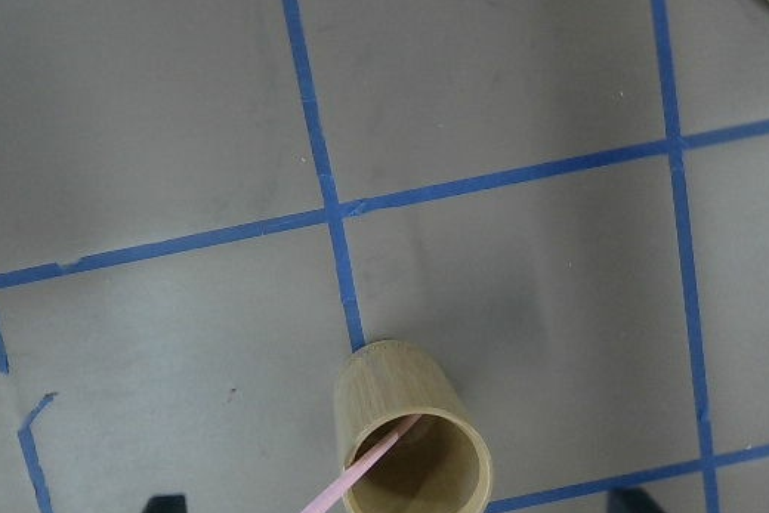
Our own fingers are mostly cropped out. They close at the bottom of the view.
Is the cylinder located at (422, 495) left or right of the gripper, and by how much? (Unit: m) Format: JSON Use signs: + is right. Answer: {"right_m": 0.036}
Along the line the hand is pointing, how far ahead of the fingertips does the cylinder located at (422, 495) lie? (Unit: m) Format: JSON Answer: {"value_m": 0.246}
